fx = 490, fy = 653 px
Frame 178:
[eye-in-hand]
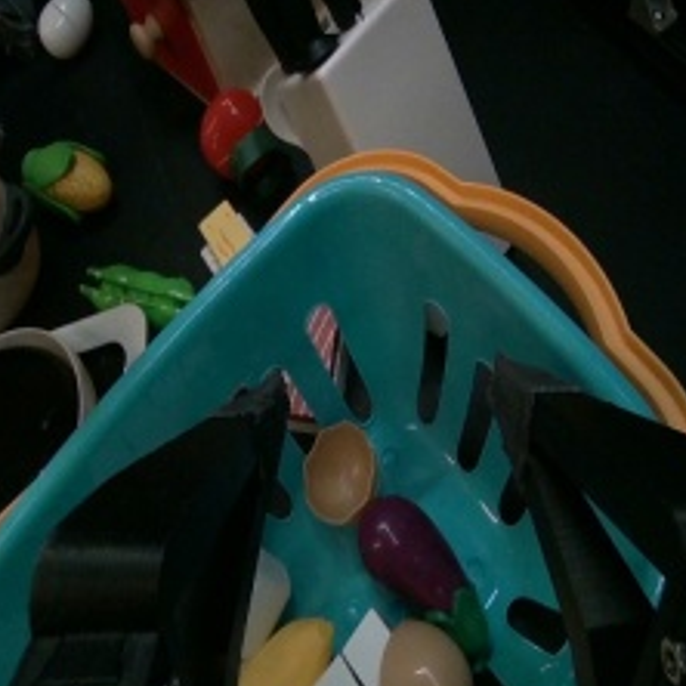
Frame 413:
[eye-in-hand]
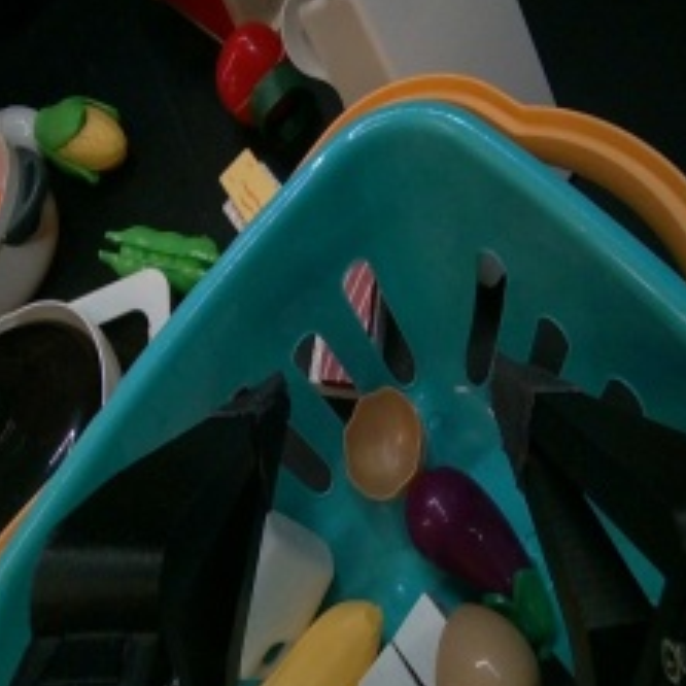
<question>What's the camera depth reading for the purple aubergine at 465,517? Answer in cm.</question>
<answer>22.1</answer>
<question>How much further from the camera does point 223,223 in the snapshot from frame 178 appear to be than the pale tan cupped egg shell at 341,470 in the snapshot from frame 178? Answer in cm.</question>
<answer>6.9</answer>
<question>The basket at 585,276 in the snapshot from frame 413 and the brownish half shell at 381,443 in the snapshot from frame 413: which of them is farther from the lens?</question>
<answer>brownish half shell</answer>
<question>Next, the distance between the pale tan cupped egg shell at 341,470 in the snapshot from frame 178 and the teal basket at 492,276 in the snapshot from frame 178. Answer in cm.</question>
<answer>13.0</answer>
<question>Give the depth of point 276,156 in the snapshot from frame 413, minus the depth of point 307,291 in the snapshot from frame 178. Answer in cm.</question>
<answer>11.8</answer>
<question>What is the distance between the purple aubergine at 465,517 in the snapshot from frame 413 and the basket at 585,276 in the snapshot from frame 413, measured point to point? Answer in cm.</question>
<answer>10.3</answer>
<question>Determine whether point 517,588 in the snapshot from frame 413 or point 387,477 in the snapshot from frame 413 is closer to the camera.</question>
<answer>point 517,588 in the snapshot from frame 413</answer>
